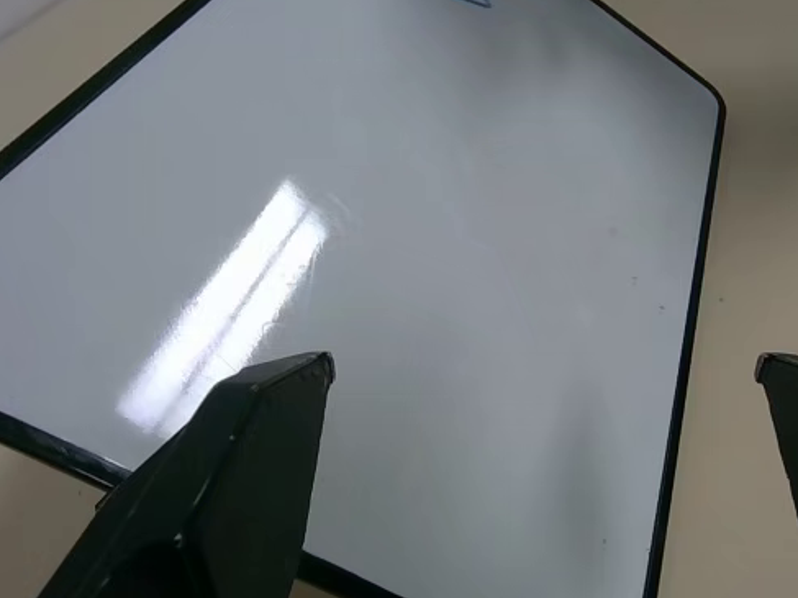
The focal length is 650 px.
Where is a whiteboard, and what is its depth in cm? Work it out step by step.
Pixel: (390, 172)
Endpoints: (89, 104), (677, 375)
Apparent size = sqrt((677 - 89)^2 + (375 - 104)^2) = 647 px
Real size ≈ 20.1 cm
Depth = focal length * real size / apparent size = 650 * 20.1 / 647 = 20.2 cm
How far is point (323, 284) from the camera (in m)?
0.183
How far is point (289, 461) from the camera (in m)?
0.083
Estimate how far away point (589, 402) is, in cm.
21.4
